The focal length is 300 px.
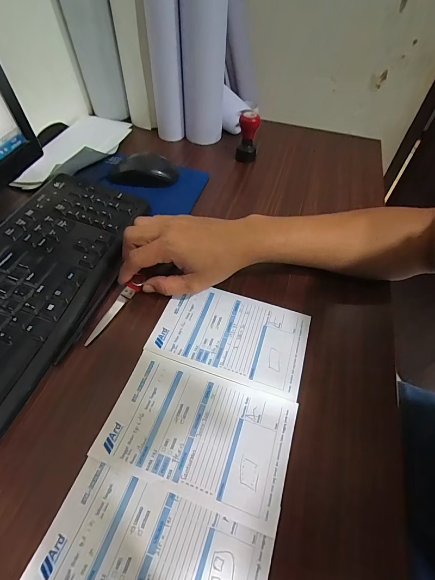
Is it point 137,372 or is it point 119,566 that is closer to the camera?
point 119,566

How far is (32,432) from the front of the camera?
0.27 meters

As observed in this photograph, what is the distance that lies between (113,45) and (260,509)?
27.29 inches

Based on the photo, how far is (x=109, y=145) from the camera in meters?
0.61

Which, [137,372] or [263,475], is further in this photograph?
[137,372]

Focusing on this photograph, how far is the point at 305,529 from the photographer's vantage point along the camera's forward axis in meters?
0.39

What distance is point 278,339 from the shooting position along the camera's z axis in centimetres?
33.6

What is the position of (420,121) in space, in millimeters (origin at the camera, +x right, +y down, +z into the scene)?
(613, -510, 914)

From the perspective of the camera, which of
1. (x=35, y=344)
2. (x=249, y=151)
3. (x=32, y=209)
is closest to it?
(x=35, y=344)

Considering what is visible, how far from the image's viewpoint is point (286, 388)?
0.30m

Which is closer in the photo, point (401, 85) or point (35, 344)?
point (35, 344)

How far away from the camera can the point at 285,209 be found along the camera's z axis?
32.76 inches

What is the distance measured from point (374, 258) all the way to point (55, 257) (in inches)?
14.92

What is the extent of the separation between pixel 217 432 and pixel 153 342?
0.367 feet

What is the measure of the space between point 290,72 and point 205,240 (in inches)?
29.09

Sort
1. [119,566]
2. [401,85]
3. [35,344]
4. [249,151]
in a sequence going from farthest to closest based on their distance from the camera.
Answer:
[401,85] > [249,151] > [35,344] > [119,566]

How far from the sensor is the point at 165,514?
237 millimetres

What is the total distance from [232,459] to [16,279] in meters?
0.29

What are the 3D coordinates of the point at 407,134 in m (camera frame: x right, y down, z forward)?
(0.594, -0.487, 0.946)

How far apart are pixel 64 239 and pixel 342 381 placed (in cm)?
42.5

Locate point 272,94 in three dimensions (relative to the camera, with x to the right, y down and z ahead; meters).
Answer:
(0.170, -0.600, 0.932)

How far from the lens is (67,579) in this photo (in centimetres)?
21.3

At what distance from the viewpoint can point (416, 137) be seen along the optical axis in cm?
96.3
